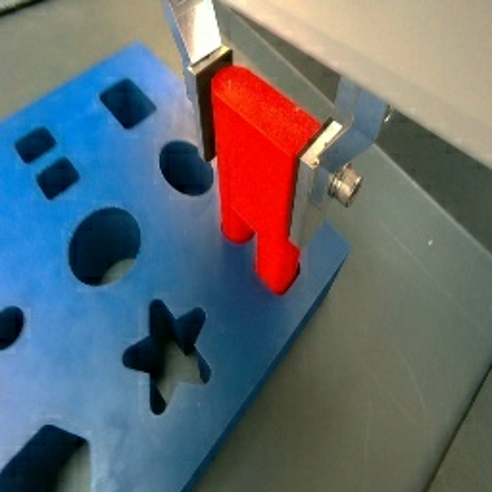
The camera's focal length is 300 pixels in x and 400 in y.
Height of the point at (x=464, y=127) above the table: 165 millimeters
